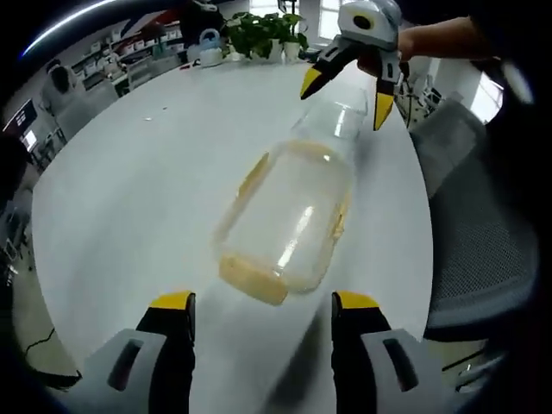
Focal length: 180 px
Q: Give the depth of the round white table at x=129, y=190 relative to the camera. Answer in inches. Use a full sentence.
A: Seen from the camera, the round white table at x=129, y=190 lies at a depth of 8.1 inches.
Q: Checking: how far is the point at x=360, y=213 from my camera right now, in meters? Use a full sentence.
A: The point at x=360, y=213 appears at a camera distance of 0.189 meters.
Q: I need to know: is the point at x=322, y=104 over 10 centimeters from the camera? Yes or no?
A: yes
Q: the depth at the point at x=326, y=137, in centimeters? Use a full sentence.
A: Seen from the camera, the point at x=326, y=137 lies at a depth of 27.0 centimeters.
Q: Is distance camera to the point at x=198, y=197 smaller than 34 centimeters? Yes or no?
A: yes
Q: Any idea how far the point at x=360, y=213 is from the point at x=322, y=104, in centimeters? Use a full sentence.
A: In the real scene, the point at x=360, y=213 and the point at x=322, y=104 are separated by 28.6 centimeters, point to point.
